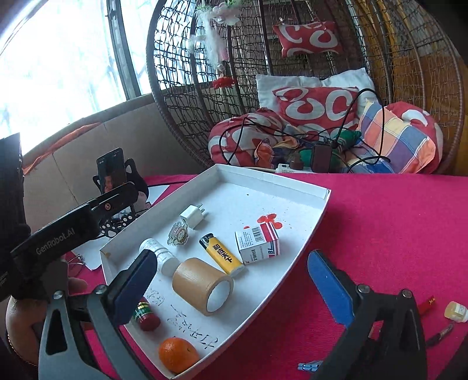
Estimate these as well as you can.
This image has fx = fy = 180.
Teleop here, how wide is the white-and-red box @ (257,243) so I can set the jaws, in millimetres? 48mm
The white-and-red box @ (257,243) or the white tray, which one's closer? the white-and-red box
